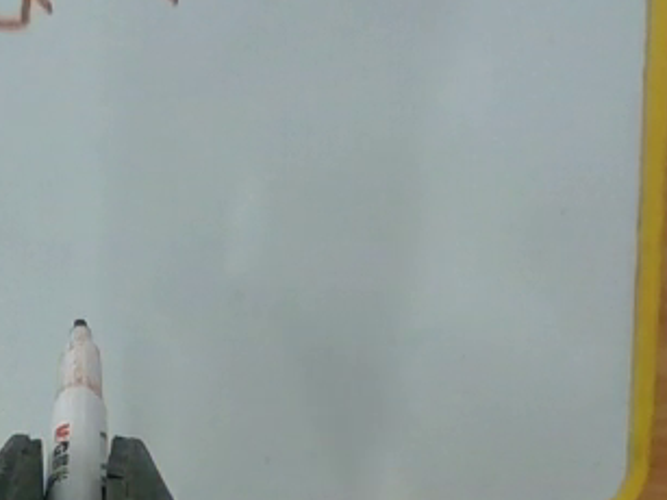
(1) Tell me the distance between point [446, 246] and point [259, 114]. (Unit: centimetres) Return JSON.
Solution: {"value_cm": 6.1}
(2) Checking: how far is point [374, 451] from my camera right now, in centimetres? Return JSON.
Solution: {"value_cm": 28.4}
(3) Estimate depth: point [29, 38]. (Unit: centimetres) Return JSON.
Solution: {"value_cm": 23.6}
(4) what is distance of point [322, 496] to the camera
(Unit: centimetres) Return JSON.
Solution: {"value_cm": 28.9}
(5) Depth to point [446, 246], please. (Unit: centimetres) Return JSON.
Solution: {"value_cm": 26.1}
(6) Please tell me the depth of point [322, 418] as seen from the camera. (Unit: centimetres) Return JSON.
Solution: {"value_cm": 27.9}
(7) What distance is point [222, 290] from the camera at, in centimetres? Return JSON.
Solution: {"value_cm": 26.4}
